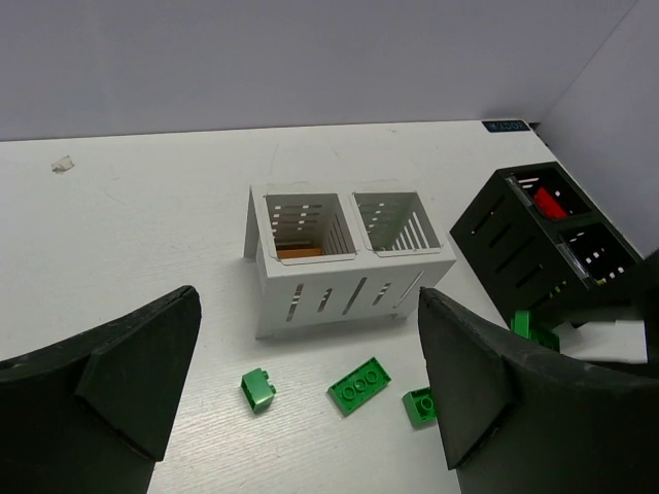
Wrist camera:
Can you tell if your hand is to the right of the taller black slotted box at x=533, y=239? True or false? False.
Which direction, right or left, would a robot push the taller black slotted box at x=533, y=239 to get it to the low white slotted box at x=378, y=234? Left.
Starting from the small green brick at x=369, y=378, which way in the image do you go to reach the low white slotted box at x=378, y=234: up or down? Up.
